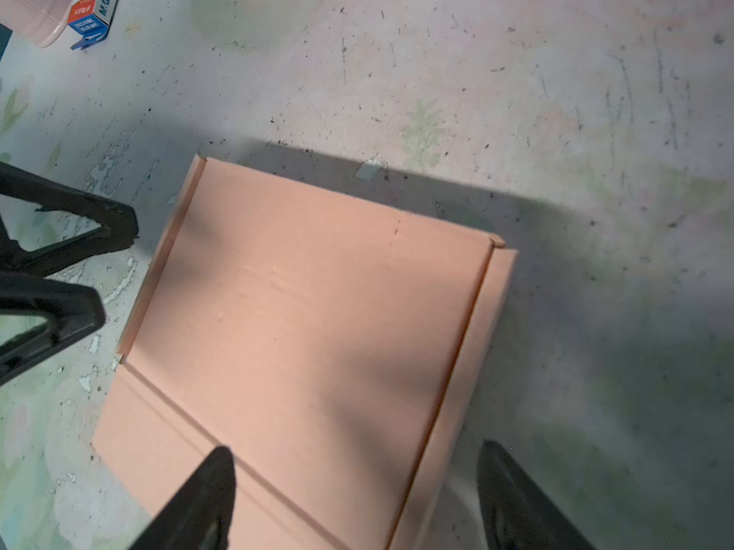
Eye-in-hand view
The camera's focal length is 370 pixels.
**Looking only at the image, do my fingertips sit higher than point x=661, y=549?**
Yes.

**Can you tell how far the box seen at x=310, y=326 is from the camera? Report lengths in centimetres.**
Around 13.6 centimetres.

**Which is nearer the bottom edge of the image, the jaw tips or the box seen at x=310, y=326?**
The jaw tips are nearer the bottom of the image than the box seen at x=310, y=326.

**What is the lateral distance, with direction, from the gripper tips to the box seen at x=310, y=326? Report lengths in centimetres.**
That's 1.3 centimetres left.

